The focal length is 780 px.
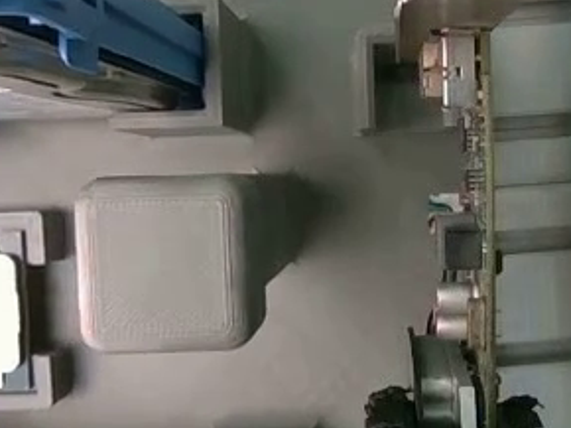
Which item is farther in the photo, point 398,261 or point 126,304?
point 398,261

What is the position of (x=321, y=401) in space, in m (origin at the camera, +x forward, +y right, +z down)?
(0.272, 0.013, 0.065)

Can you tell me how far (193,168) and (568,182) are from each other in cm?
13.0

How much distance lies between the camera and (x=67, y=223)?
279 millimetres

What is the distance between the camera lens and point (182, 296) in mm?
130

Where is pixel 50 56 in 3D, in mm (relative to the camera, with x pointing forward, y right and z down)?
(144, -41, -28)

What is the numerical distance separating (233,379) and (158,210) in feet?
0.51

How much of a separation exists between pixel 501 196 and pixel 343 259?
0.06 metres

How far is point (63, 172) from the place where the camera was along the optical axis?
0.912ft

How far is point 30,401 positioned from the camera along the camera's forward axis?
0.27 m

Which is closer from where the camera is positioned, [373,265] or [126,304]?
[126,304]

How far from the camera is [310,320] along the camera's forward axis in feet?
0.89

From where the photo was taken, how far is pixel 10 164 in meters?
0.28

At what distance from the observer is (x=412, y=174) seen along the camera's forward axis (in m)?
0.26

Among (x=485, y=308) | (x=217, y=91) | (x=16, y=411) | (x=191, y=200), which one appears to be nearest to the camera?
(x=191, y=200)

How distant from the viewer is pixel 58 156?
10.94 inches

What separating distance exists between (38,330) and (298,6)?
14.0 centimetres
